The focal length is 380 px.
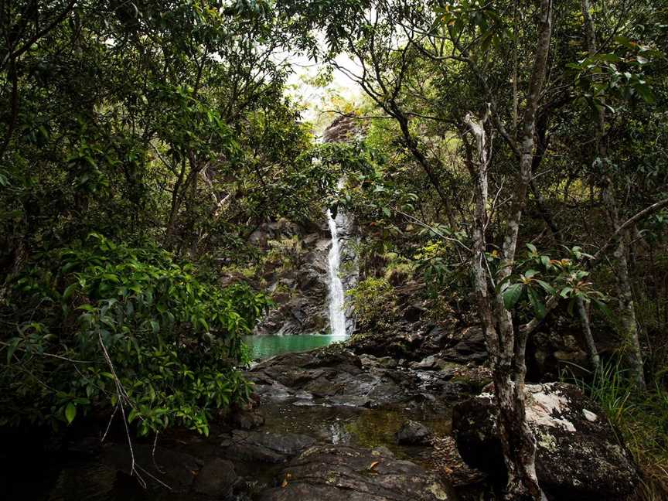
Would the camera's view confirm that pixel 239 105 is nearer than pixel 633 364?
No

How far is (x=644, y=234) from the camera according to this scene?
4.88 metres

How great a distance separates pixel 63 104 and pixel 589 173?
27.1 ft

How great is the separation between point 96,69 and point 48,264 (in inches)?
93.8

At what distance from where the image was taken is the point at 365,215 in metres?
5.36

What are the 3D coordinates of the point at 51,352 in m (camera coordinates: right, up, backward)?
(-2.62, -0.94, -3.52)

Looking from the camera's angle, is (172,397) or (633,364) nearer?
(172,397)

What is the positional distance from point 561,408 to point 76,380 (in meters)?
4.81

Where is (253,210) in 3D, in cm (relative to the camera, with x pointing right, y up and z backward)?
(-153, 76, -718)

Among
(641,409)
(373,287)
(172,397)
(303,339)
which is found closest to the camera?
(172,397)

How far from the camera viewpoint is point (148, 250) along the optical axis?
3.75m

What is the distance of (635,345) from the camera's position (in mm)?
5309

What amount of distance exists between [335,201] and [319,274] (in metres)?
29.7

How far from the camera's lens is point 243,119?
7758 millimetres

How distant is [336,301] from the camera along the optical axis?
32562mm

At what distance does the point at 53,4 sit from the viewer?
3.87 meters

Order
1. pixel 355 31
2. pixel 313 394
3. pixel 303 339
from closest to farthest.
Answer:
pixel 355 31
pixel 313 394
pixel 303 339

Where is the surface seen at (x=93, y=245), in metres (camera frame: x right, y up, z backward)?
(-2.05, 0.04, -3.24)

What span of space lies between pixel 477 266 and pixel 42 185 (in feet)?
14.7

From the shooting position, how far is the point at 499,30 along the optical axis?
3484 mm

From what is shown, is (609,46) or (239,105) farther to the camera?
(239,105)

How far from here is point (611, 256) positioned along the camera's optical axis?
20.6 feet

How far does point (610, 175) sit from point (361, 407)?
6793 millimetres
